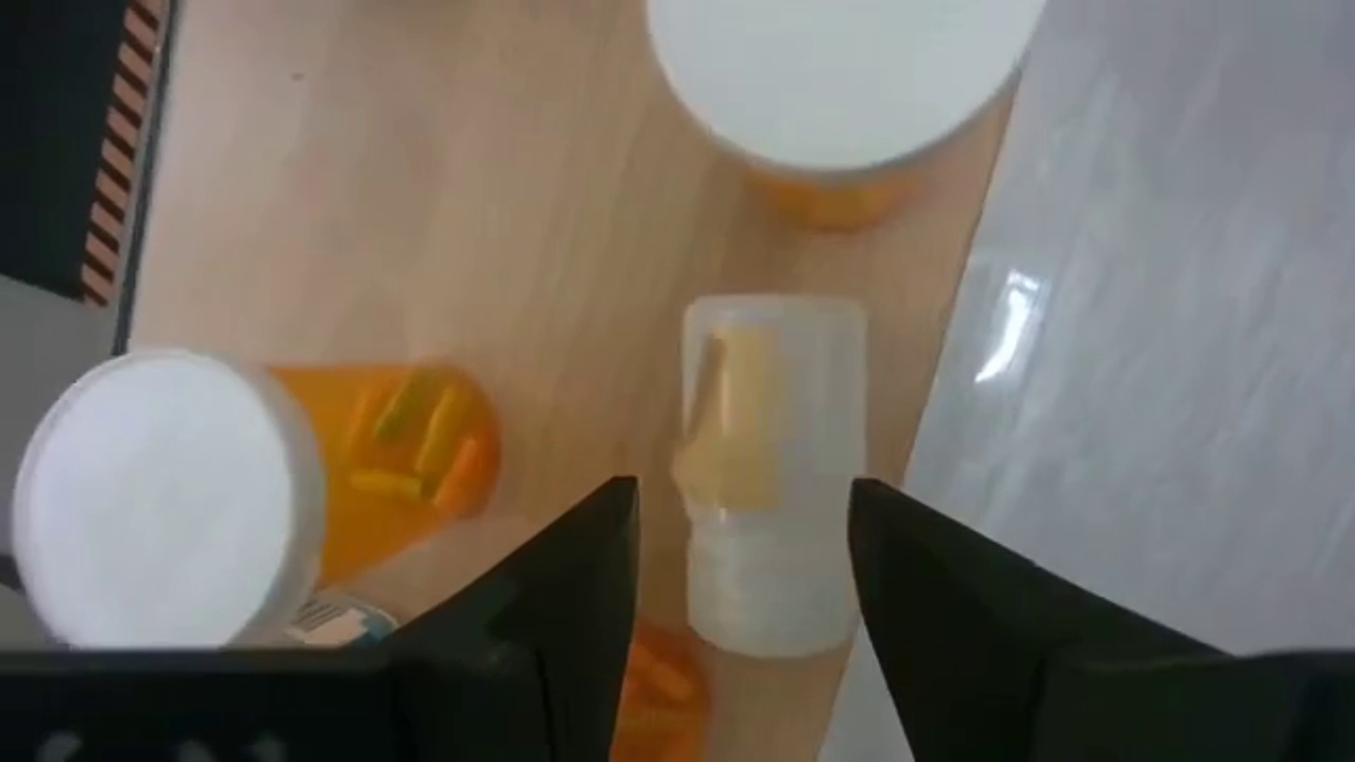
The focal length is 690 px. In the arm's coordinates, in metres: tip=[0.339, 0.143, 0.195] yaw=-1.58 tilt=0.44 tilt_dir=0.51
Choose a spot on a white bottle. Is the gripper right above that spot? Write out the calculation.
White bottle: at (767, 498)
Where the gripper would land: (761, 492)
Offset right in the picture ≈ 0.001 m
Offset up in the picture ≈ -0.002 m
Picture right, in the arm's axes = (cos(yaw), sin(yaw)) = (cos(-1.58), sin(-1.58)) = (-0.009, -1.000)
Picture up, in the arm's axes = (-sin(yaw), cos(yaw)) = (1.000, -0.009)
Move = offset right × picture right + offset up × picture up = 0.001 × (-0.009, -1.000) + (-0.002) × (1.000, -0.009) = (-0.002, -0.001) m
Target = tip + move = (0.339, 0.143) + (-0.002, -0.001) = (0.337, 0.142) m
Distance to move = √((-0.002)² + (-0.001)²) = 0.002 m
Lined up (within 0.02 m)? 0.002 < 0.02, so yes
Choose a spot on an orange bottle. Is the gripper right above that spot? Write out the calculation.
Orange bottle: at (236, 498)
Where the gripper would land: (761, 492)
Offset right in the picture ≈ -0.061 m
Offset up in the picture ≈ 0.003 m
Picture right, in the arm's axes = (cos(yaw), sin(yaw)) = (cos(-1.58), sin(-1.58)) = (-0.009, -1.000)
Picture up, in the arm's axes = (-sin(yaw), cos(yaw)) = (1.000, -0.009)
Move = offset right × picture right + offset up × picture up = -0.061 × (-0.009, -1.000) + 0.003 × (1.000, -0.009) = (0.004, 0.061) m
Target = tip + move = (0.339, 0.143) + (0.004, 0.061) = (0.343, 0.204) m
Distance to move = √(0.004² + 0.061²) = 0.061 m
Lined up (within 0.02 m)? 0.061 ≥ 0.02, so no
